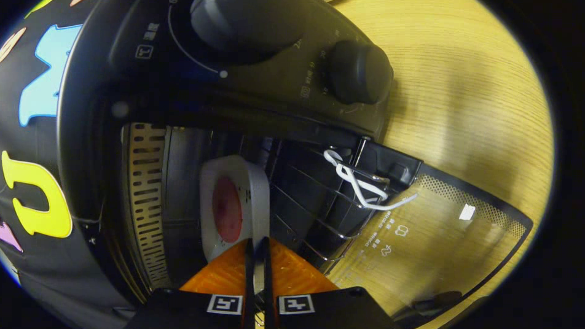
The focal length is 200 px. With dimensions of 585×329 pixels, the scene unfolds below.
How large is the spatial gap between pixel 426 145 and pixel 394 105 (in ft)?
0.147

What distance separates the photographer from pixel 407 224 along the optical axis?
0.403 feet

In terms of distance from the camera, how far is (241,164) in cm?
14.4

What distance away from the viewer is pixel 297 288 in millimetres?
76

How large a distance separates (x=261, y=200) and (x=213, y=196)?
79 mm

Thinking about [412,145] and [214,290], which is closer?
[214,290]

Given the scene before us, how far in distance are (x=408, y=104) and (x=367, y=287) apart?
17.9cm

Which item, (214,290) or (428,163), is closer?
(214,290)

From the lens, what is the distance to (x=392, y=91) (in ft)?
0.445

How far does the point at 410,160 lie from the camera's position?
10.2 centimetres

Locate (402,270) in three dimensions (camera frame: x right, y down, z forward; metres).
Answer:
(0.091, 0.095, 0.115)

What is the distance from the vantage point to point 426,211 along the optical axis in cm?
11.2

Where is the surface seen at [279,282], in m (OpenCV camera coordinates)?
(-0.004, 0.068, 0.083)

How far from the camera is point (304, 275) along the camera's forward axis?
0.090 m

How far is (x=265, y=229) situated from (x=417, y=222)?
0.113 m

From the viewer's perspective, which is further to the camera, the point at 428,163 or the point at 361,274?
the point at 361,274

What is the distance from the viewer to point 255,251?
12.0 cm
